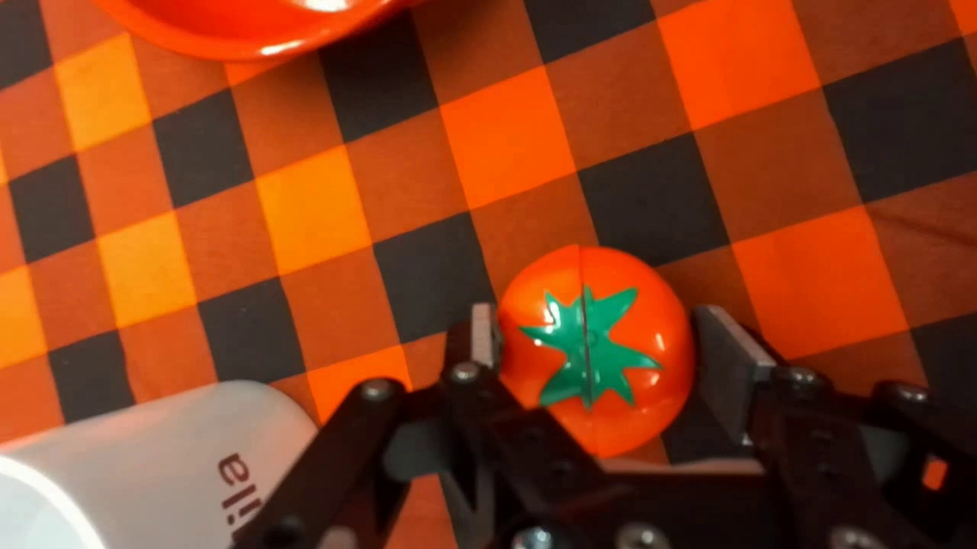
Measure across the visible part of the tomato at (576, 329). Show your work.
Actual span: about 5.8 cm
Edges: (511, 283), (683, 404)
Apparent span = sqrt((683 - 511)^2 + (404 - 283)^2) = 210 px
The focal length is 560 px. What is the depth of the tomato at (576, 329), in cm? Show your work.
Depth = focal length * actual span / apparent span = 560 * 5.8 / 210 = 15.5 cm
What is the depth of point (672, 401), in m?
0.151
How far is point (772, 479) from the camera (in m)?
0.096
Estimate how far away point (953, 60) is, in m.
0.171
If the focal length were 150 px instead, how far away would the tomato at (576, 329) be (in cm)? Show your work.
Depth = focal length * actual span / apparent span = 150 * 5.8 / 210 = 4.1 cm
